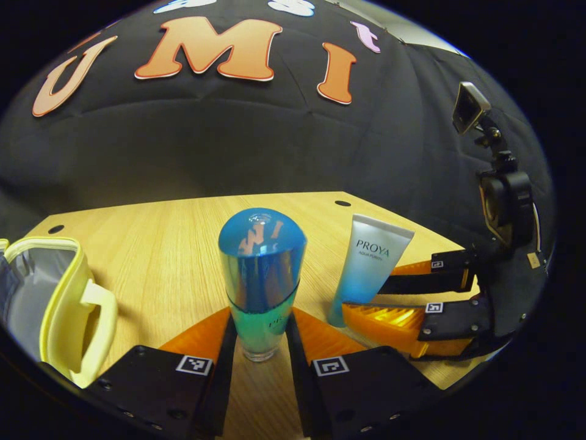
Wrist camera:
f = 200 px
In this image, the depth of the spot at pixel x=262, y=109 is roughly 47.0 cm.
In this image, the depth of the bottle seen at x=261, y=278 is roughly 7.1 cm.
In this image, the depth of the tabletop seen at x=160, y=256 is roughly 25.0 cm.
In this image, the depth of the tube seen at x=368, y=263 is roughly 15.8 cm.
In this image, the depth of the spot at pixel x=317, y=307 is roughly 21.4 cm.
